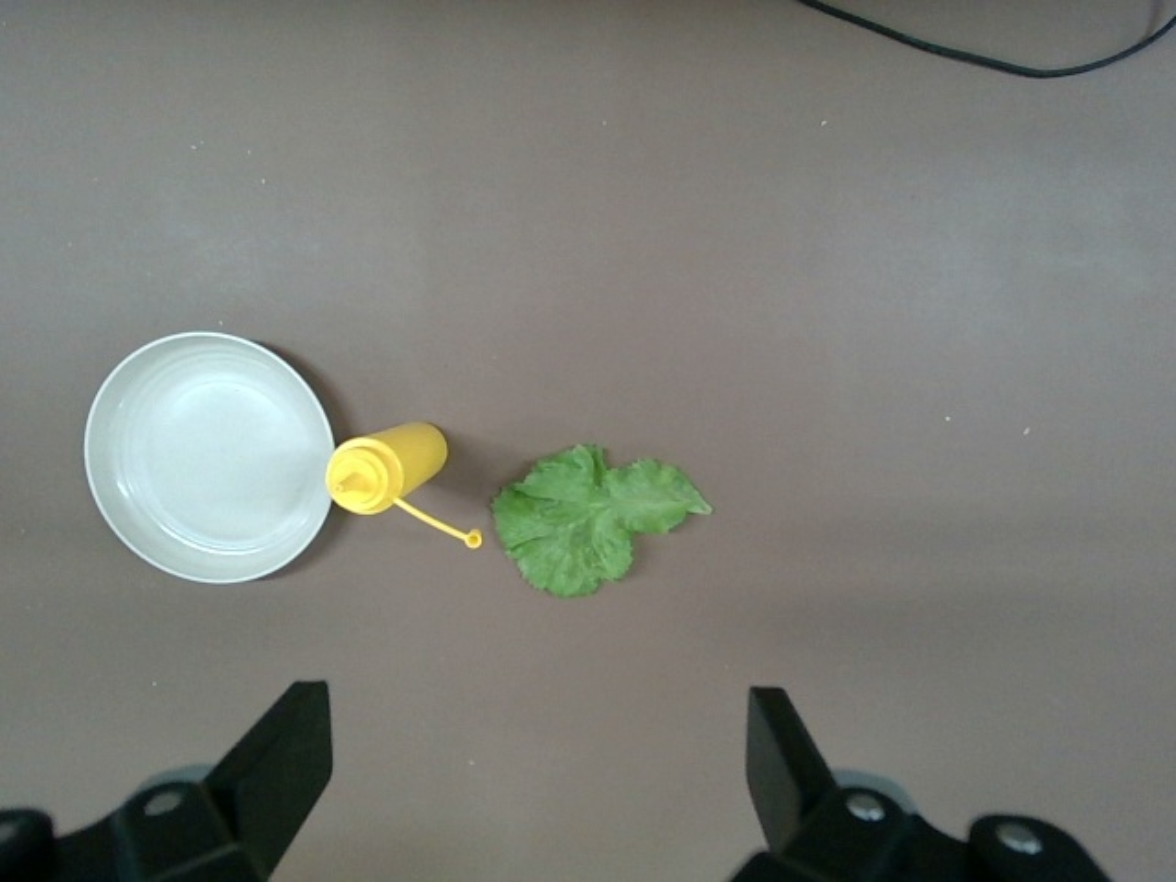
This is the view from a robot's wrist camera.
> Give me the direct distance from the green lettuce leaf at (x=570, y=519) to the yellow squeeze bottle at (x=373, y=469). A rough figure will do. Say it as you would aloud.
nineteen centimetres
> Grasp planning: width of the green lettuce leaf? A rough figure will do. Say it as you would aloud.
fourteen centimetres
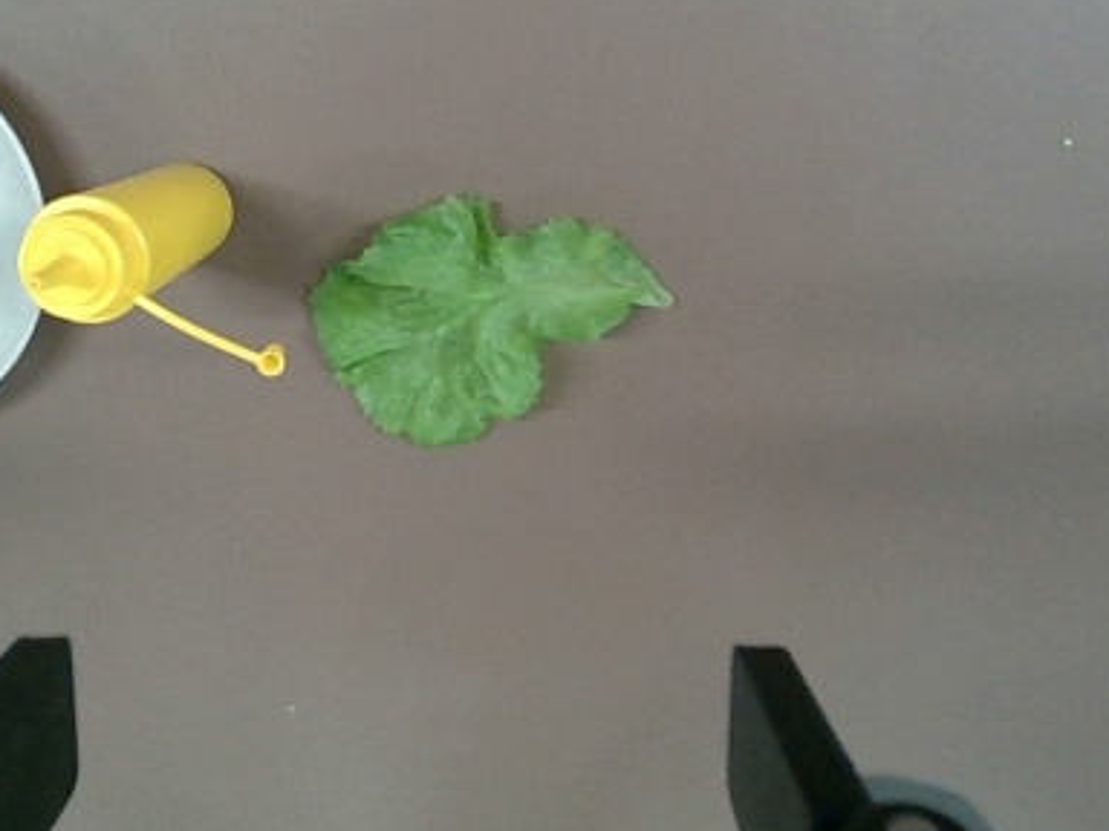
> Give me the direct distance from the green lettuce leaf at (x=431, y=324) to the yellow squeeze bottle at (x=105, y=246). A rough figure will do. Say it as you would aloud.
eighteen centimetres
